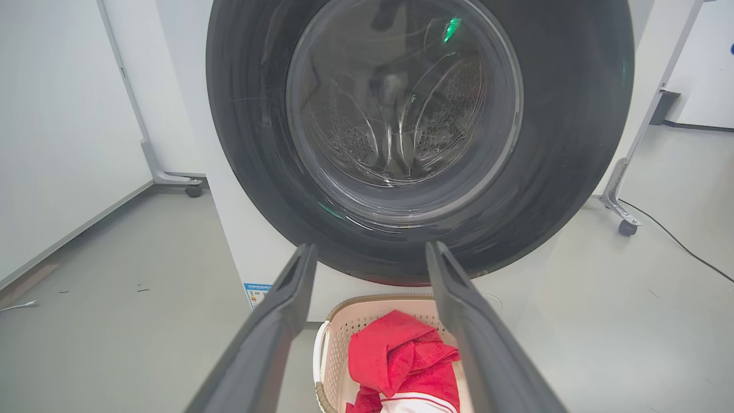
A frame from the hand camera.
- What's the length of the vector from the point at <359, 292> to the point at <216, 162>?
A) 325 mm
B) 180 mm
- A)
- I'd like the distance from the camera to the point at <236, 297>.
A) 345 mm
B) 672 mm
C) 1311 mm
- B)
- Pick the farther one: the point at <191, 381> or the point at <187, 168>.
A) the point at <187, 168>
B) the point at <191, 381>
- A)
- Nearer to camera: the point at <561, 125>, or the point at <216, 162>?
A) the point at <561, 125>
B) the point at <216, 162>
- A)
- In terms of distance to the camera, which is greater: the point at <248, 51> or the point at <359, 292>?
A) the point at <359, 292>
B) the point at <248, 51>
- A)
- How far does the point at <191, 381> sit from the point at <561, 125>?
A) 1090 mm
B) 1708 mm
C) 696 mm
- C)
